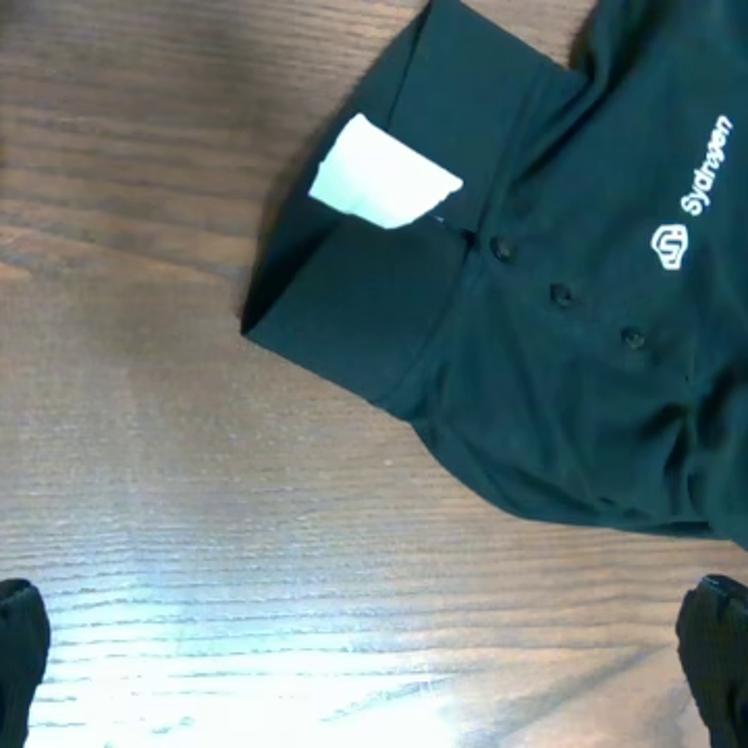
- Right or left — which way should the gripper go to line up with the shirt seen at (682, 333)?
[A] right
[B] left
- A
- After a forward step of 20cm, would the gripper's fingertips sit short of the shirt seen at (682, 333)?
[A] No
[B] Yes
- B
